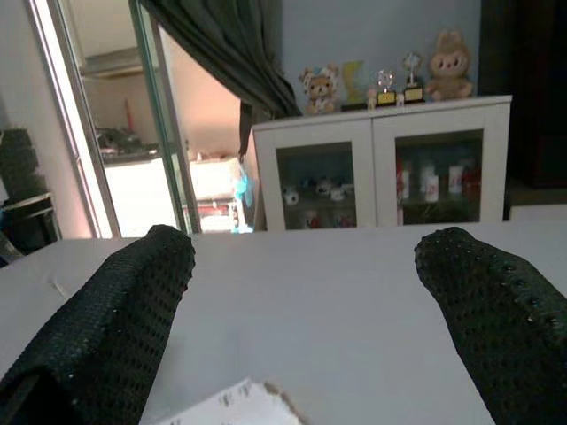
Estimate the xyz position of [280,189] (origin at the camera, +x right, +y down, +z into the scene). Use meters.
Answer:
(-0.003, -0.061, 1.106)

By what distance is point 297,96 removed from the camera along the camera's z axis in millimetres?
1294

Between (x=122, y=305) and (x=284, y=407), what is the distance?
0.234 metres

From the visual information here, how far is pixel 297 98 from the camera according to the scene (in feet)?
4.258

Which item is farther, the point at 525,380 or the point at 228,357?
the point at 228,357

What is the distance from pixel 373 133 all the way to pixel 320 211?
11.12 inches

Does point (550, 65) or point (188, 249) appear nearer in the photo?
point (188, 249)

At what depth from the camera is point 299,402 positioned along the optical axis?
0.873ft

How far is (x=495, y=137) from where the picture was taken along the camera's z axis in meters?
0.896

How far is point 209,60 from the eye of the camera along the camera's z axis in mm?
1296

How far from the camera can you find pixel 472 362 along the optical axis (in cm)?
8.1

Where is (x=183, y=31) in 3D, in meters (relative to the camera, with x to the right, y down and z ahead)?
(-0.347, -0.633, 1.279)

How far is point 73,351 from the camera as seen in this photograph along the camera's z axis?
56 millimetres

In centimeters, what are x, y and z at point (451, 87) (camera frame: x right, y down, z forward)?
(52.3, -37.4, 109.8)

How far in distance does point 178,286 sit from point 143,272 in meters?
0.022

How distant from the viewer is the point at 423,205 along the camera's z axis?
1027mm

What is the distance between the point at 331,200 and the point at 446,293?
1003mm

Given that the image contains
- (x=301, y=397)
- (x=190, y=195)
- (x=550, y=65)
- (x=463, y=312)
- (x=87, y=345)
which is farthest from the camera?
(x=190, y=195)

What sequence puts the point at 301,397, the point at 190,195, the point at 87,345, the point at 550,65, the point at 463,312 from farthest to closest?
the point at 190,195
the point at 550,65
the point at 301,397
the point at 463,312
the point at 87,345

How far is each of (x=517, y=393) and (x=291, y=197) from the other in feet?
3.464

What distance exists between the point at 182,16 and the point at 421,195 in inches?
39.70

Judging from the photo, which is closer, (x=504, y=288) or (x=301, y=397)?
(x=504, y=288)

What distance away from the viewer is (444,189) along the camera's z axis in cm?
100.4
